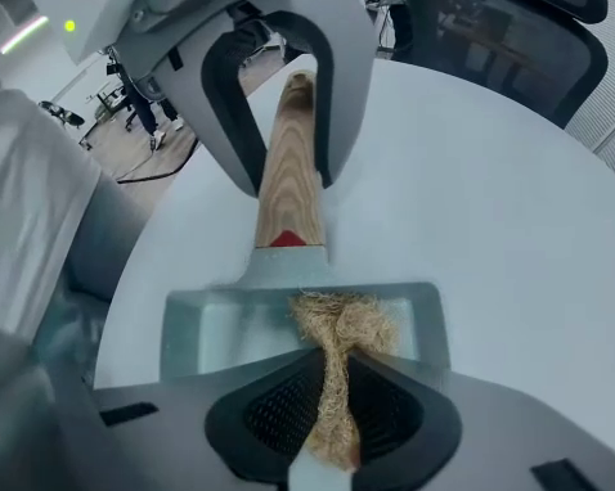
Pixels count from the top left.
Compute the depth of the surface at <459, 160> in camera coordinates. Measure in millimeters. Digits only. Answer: 157
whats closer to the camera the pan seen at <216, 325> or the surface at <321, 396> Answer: surface at <321, 396>
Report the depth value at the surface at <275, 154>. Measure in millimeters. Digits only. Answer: 117
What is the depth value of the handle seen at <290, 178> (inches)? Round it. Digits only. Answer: 4
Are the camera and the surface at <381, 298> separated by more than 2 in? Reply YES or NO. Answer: YES
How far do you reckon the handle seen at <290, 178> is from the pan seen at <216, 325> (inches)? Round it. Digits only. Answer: 4
